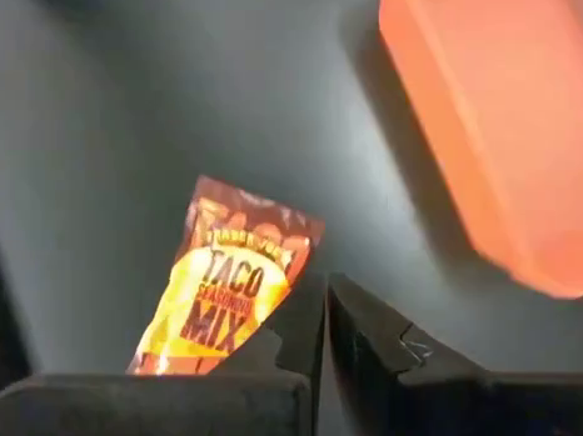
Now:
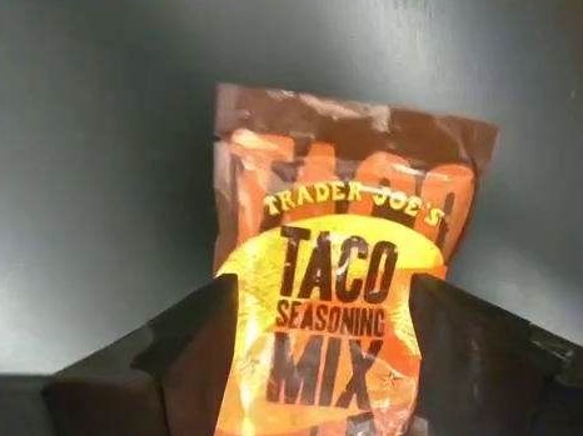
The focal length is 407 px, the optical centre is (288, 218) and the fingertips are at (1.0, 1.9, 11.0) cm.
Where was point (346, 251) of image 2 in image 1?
[239, 267]
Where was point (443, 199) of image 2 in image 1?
[292, 252]
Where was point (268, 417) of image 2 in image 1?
[177, 345]
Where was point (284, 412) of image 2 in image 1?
[187, 344]
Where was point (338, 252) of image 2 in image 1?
[235, 267]
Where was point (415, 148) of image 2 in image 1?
[284, 224]
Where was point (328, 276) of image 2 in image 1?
[227, 277]
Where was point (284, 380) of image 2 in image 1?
[192, 326]
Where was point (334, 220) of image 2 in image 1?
[237, 250]
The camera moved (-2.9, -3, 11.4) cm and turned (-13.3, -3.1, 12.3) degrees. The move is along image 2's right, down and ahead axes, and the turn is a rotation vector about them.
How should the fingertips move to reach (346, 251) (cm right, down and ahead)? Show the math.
In image 1: (239, 267)
Lens distortion: small
Without the rotation = (239, 267) rotated by (13.3, 3.1, -12.3) degrees = (263, 180)
Parallax in x = 263 − 346 = -83 px
Pixels from centre = 263 − 288 = -25 px
Depth = (focal length × move right − pixels from centre × move ahead) / parallax = (407 × (-2.9) − (-25) × 11.4) / (-83) = (-1180.3 − (-285)) / (-83) = -895.3 / (-83) = 10.8 cm
Right of the camera = (x − centre x) × depth / focal length = (346 − 288) × 10.8 / 407 = 1.5 cm
Down from the camera = (y − centre y) × depth / focal length = (251 − 218) × 10.8 / 407 = 0.9 cm
From the fingertips = (right, down, depth) − fingertips = (1.5, 0.9, 10.8) − (1.0, 1.9, 11.0) = (0.5, -1.0, -0.2) cm
Between the fingers? maybe
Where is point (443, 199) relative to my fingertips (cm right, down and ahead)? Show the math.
In image 1: (292, 252)
Lens distortion: small
Without the rotation = (292, 252) rotated by (13.3, 3.1, -12.3) degrees = (311, 154)
Parallax in x = 311 − 443 = -132 px
Pixels from centre = 311 − 288 = 23 px
Depth = (focal length × move right − pixels from centre × move ahead) / parallax = (407 × (-2.9) − 23 × 11.4) / (-132) = (-1180.3 − 262.2) / (-132) = -1442.5 / (-132) = 10.9 cm
Right of the camera = (x − centre x) × depth / focal length = (443 − 288) × 10.9 / 407 = 4.2 cm
Down from the camera = (y − centre y) × depth / focal length = (199 − 218) × 10.9 / 407 = -0.5 cm
From the fingertips = (right, down, depth) − fingertips = (4.2, -0.5, 10.9) − (1.0, 1.9, 11.0) = (3.2, -2.4, -0.1) cm
Between the fingers? no
